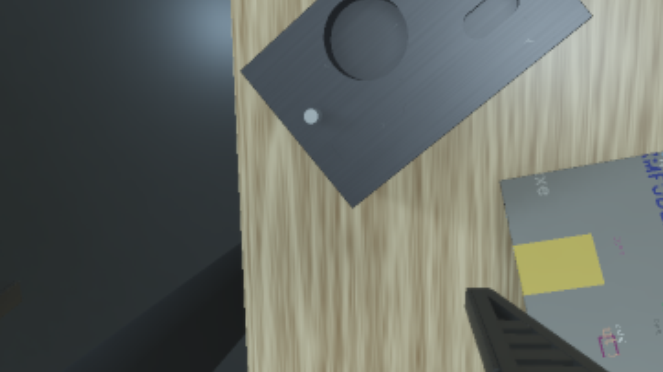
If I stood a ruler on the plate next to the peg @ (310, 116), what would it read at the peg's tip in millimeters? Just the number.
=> 8
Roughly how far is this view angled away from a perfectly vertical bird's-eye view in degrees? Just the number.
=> 17
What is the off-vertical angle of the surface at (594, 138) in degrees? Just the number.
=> 90
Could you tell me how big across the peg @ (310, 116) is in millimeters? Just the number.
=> 7
